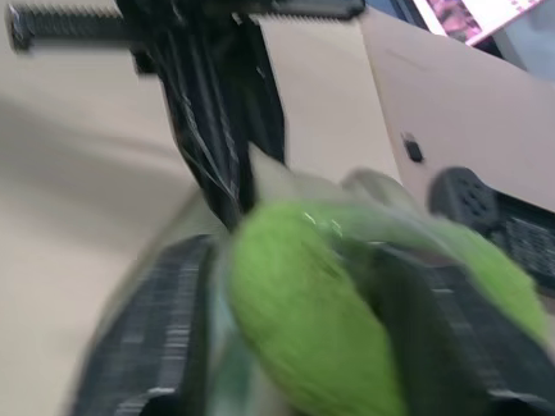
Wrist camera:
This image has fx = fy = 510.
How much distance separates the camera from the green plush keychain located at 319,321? approx. 8.7 centimetres
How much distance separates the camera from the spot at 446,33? approx. 101.1 centimetres
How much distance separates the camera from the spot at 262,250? approx. 9.2 centimetres
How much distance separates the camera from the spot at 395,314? approx. 8.9 centimetres
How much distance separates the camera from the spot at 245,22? approx. 17.1 centimetres
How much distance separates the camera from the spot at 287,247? approx. 9.3 centimetres
